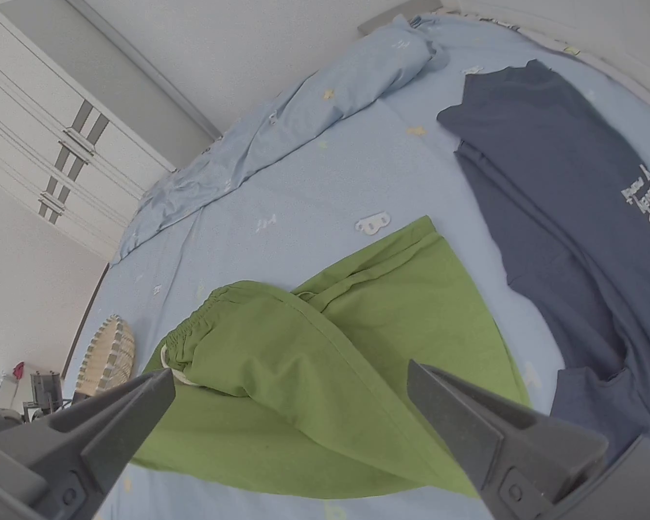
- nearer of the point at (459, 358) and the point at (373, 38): point at (459, 358)
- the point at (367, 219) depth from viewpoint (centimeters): 36.5
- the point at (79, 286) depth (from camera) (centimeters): 195.6
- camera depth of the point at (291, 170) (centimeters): 55.0
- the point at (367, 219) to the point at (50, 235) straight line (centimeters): 284.7
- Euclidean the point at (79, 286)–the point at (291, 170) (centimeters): 298.8
